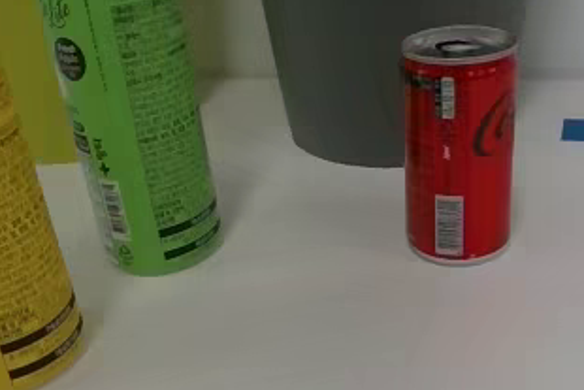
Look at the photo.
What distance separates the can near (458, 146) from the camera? 32.8 centimetres
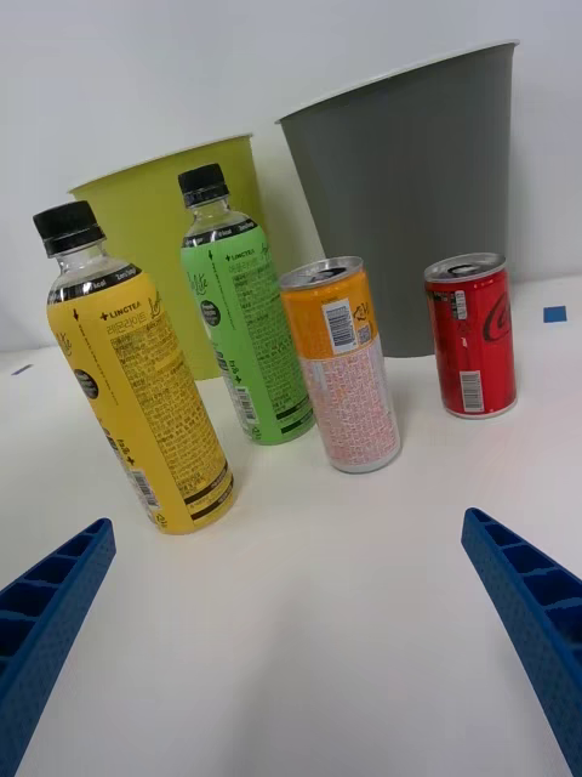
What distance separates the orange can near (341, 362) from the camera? 27.9 centimetres
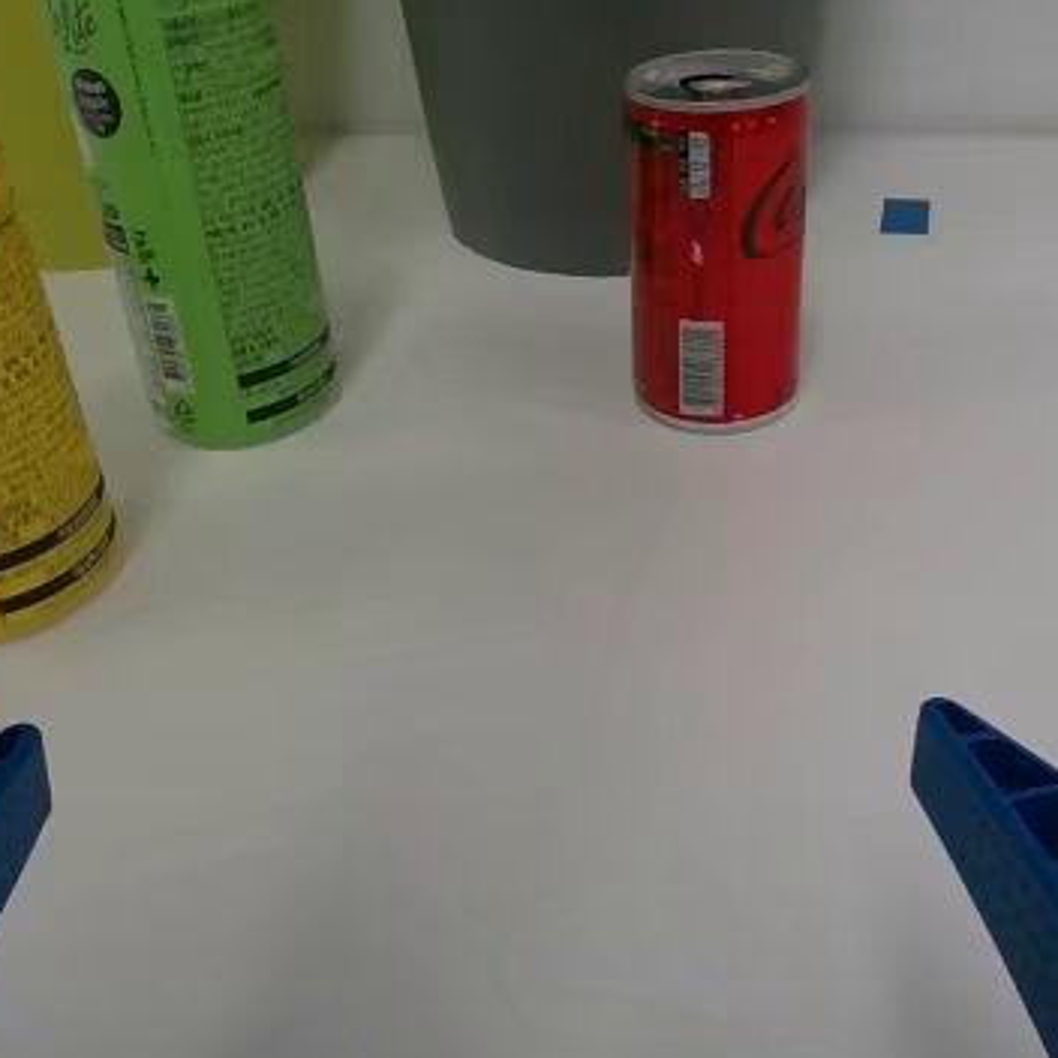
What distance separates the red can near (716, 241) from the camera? 32.8 centimetres
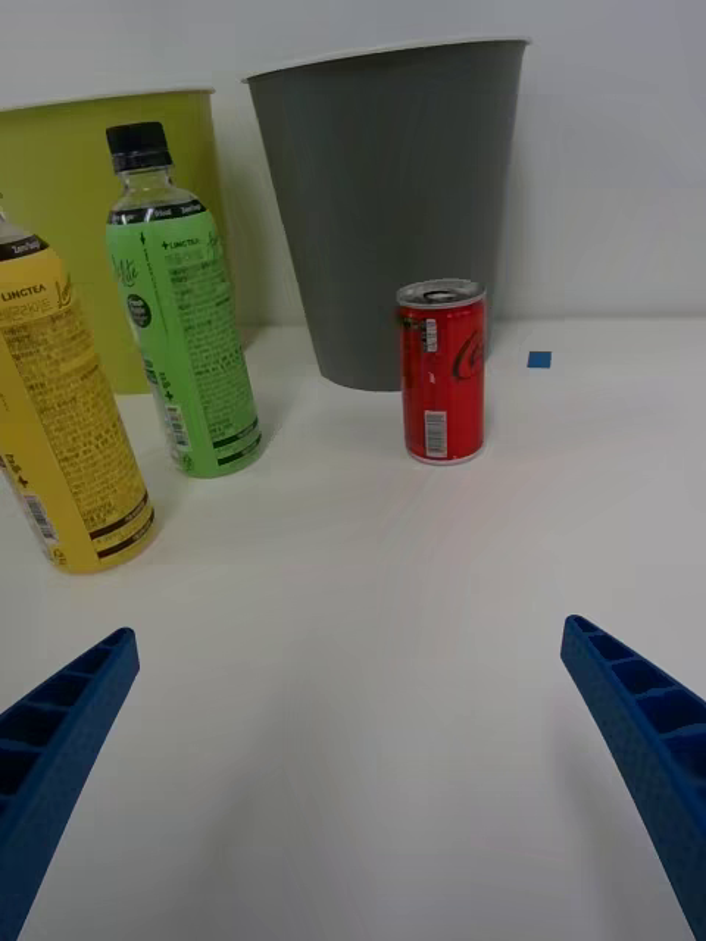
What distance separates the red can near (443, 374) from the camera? 33.2 centimetres
